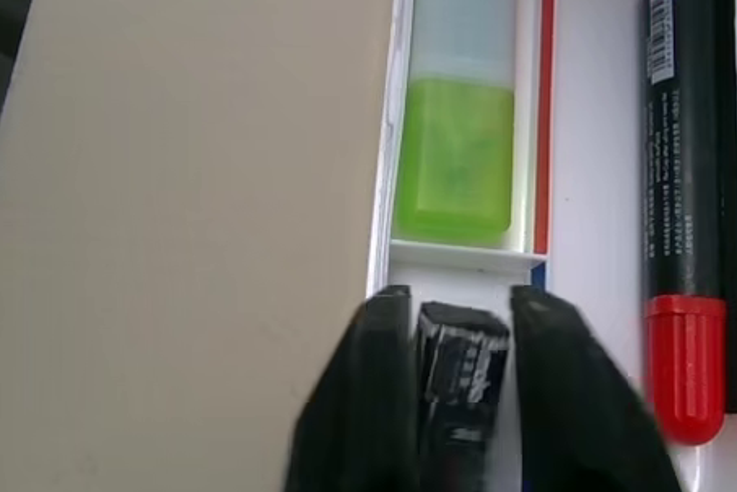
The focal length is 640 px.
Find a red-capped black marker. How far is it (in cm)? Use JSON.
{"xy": [685, 313], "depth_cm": 14.4}
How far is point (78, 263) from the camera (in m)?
0.147
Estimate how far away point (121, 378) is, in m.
0.143
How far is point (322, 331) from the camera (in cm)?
15.1
